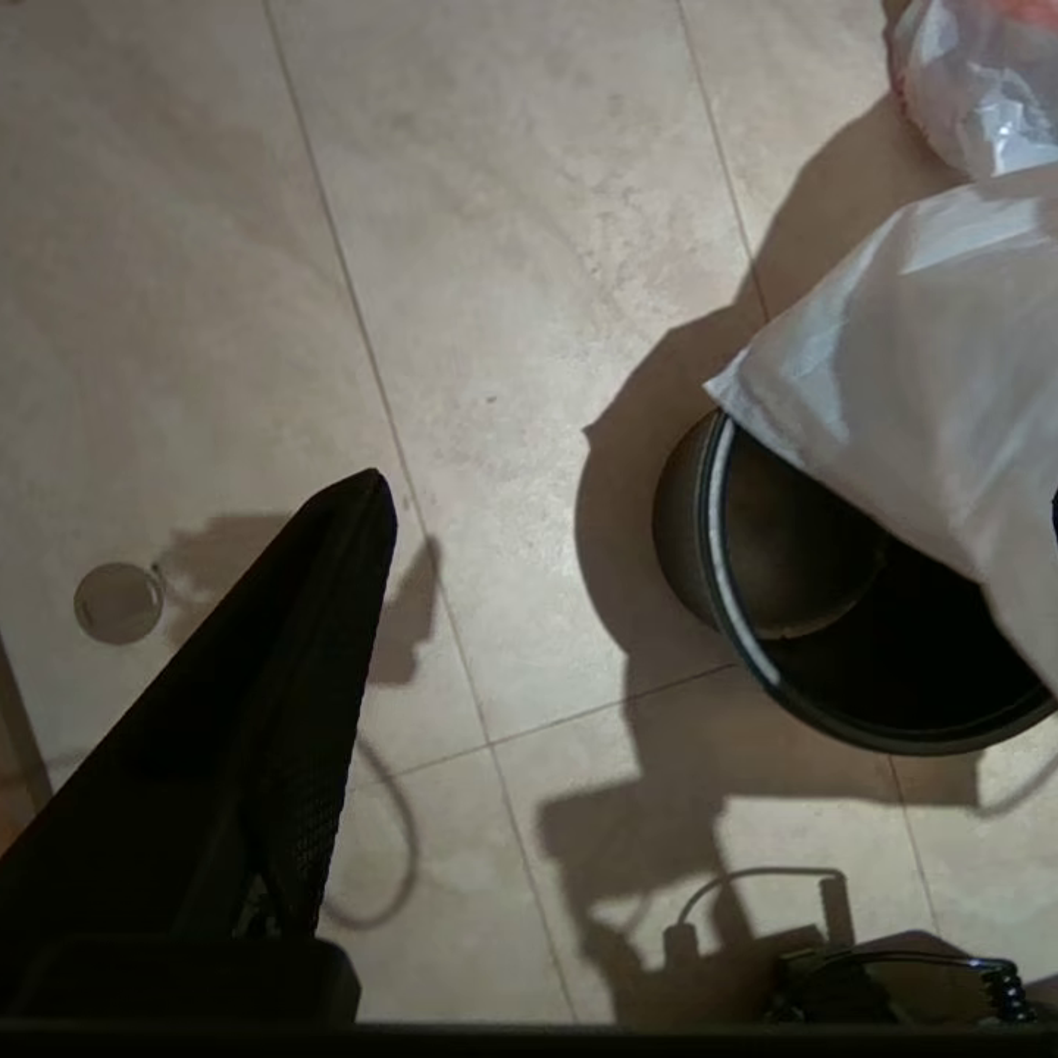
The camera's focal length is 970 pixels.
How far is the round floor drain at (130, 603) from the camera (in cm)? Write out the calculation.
Actual size ≈ 5.9 cm
Endpoints: (75, 603), (162, 603)
Size in pixels = 162 − 75 = 87 px
Depth = focal length × actual size ÷ size in pixels = 970 × 5.9 ÷ 87 = 65.8 cm
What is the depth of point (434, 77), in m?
0.714
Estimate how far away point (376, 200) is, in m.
0.712
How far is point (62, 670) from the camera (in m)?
0.686
